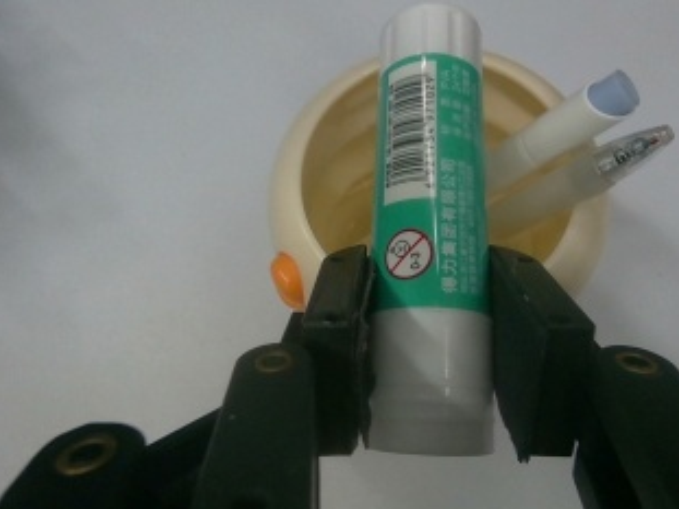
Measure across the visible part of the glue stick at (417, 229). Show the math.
Real size ≈ 2.2 cm
Endpoints: (374, 229), (485, 229)
Size in the image = 485 − 374 = 111 px
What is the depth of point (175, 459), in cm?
6.3
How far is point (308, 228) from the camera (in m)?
0.131
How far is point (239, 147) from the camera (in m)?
0.253
